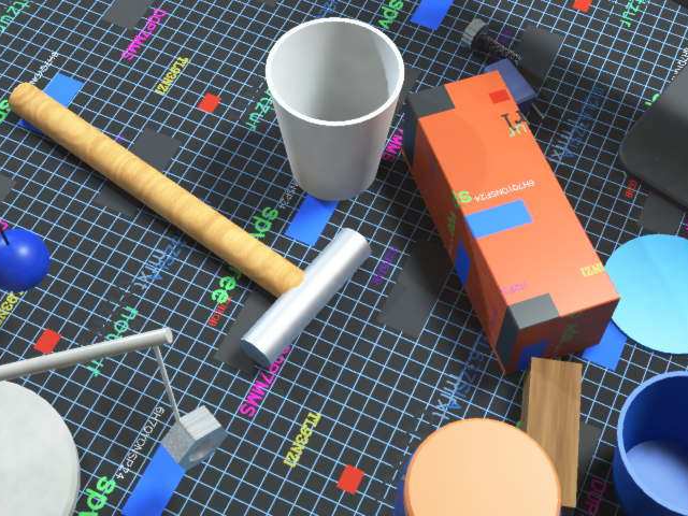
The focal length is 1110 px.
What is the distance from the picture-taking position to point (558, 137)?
33.30 inches

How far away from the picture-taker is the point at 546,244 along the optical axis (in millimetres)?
718

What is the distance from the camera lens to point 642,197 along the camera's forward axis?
0.819 metres

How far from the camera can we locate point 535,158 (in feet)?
2.468

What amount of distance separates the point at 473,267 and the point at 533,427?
0.381ft

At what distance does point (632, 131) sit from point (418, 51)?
0.180m

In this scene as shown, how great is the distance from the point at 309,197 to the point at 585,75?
0.246 m

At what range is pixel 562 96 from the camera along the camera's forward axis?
2.841ft

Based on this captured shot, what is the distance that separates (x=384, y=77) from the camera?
77.2 cm

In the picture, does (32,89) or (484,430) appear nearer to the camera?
(484,430)

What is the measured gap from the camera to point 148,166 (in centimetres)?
80.2

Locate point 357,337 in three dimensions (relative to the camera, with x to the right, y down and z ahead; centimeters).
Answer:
(0.9, 5.4, 75.8)

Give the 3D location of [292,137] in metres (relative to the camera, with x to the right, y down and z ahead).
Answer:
(-0.034, -0.081, 0.749)

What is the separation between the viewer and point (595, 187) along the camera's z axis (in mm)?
823

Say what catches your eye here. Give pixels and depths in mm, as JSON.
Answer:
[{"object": "coaster", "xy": [671, 295], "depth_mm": 773}, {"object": "block", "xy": [555, 418], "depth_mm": 693}, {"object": "ball", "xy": [16, 260], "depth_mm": 682}]

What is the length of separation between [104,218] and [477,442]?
35.6 centimetres
